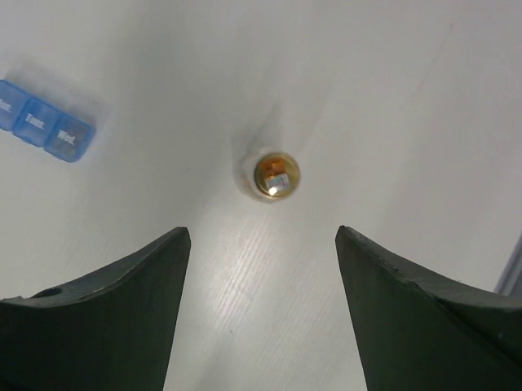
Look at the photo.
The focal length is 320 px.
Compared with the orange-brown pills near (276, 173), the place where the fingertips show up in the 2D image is lower.
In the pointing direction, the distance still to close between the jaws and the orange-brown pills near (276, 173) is 0.089 m.
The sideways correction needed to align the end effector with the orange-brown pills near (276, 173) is 0.011 m right.
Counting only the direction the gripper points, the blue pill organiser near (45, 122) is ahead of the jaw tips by 0.147 m.
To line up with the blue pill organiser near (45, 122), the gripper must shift left.
